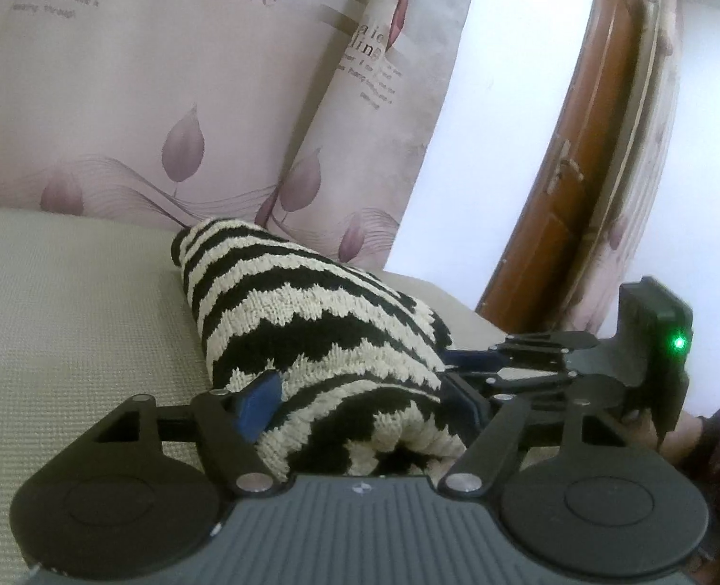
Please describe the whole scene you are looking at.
A bundled black-and-cream knitted item rests on a beige textured surface, between the jaws of the gripper in the foreground. Another dark gripper with a lit green light reaches in from the right. Behind them are pale fabric printed with purple leaves, a white wall, and a brown wooden door.
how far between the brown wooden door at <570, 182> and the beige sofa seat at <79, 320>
122.3 centimetres
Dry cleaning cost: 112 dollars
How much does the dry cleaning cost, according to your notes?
The dry cleaning costs 112 dollars.
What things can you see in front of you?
I can see a striped knitted item, a beige padded surface, leaf-patterned fabric, a wooden door, and a second gripper with a green light.
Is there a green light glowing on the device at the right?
Yes, a green light is glowing on it.
